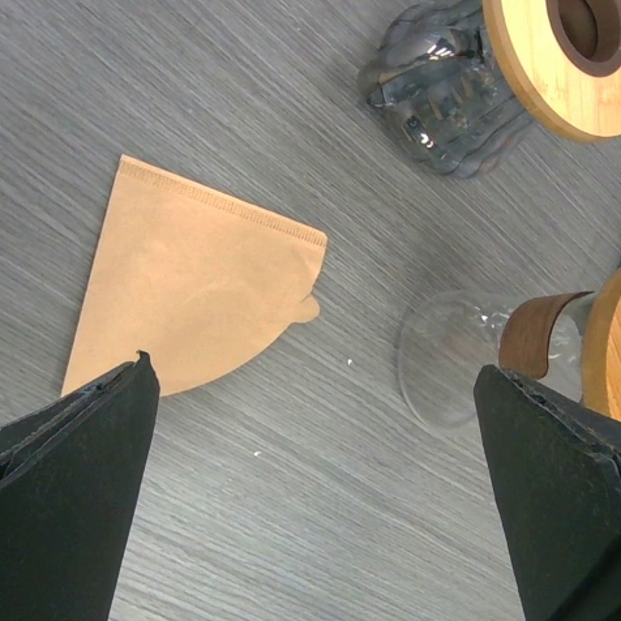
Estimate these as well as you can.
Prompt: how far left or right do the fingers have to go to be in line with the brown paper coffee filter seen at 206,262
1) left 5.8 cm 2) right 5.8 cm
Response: 1

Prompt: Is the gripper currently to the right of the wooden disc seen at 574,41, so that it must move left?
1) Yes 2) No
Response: 2

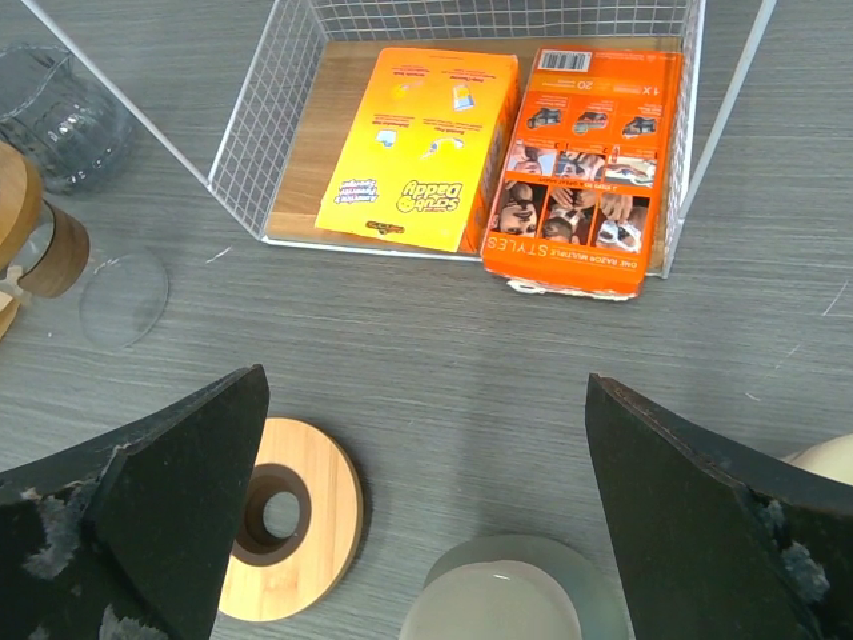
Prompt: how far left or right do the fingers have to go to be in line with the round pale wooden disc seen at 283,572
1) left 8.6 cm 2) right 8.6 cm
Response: 1

